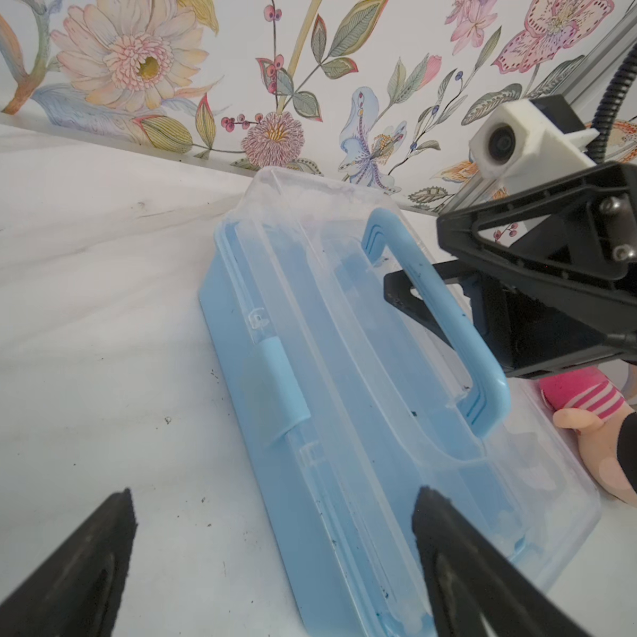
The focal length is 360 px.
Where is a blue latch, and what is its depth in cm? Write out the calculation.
Pixel: (276, 386)
Endpoints: (252, 350), (286, 432)
Size in the image = √((286 − 252)² + (432 − 350)²) = 89 px
Actual size ≈ 5.0 cm
Distance from the camera = focal length × actual size ÷ size in the image = 360 × 5.0 ÷ 89 = 20.2 cm
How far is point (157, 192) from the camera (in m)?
0.365
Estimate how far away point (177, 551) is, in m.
0.203
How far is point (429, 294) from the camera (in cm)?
19.9
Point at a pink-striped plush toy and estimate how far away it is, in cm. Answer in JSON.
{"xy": [587, 397], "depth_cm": 44.5}
